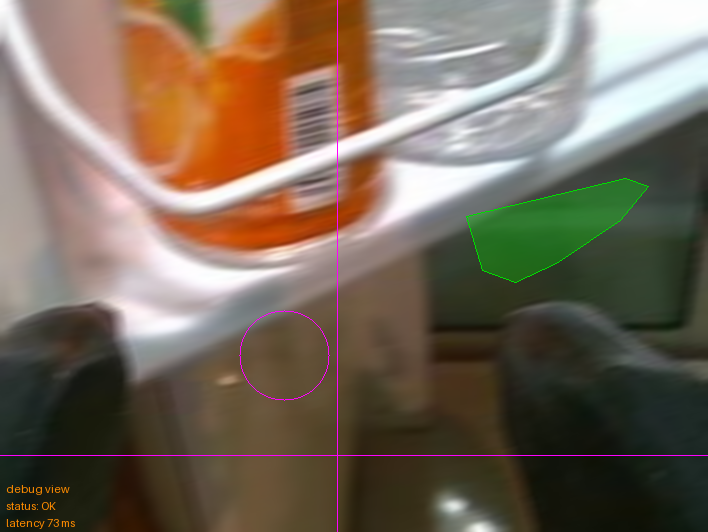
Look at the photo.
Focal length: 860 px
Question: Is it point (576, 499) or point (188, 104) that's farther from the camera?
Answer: point (188, 104)

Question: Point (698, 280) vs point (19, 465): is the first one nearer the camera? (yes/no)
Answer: no

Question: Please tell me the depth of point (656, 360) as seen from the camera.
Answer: 8.3 cm

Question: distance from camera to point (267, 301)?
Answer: 20.2 cm

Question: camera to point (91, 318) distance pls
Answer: 9.0 cm

